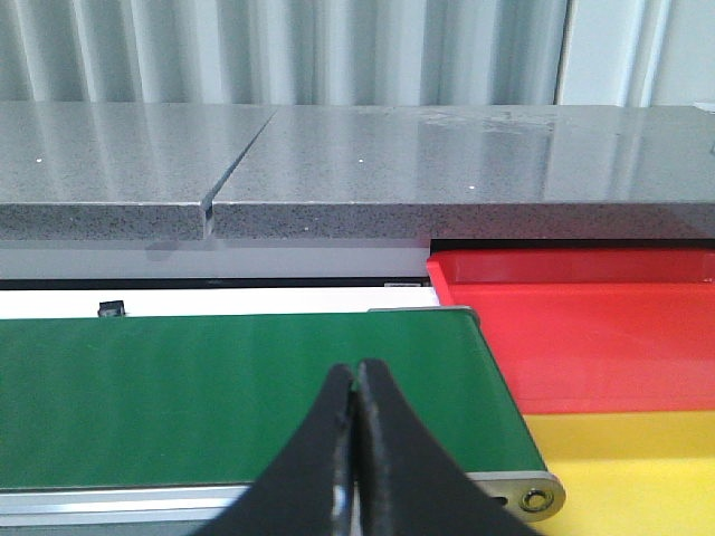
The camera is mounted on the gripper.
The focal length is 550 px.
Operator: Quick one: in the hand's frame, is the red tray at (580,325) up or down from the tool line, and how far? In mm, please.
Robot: 164 millimeters down.
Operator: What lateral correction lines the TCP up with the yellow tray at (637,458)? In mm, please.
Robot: 173 millimeters right.
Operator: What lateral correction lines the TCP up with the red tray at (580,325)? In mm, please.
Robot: 198 millimeters right.
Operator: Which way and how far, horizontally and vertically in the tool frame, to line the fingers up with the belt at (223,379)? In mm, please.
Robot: 79 millimeters left, then 108 millimeters down.
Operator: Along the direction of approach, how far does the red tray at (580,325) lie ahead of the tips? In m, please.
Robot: About 0.348 meters.
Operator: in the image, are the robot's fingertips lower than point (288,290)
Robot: Yes.
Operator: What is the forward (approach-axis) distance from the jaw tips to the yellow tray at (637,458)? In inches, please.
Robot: About 7.3 inches.
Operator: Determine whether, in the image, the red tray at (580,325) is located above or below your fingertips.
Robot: Above.
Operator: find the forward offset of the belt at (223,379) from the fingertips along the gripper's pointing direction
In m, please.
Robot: About 0.174 meters.
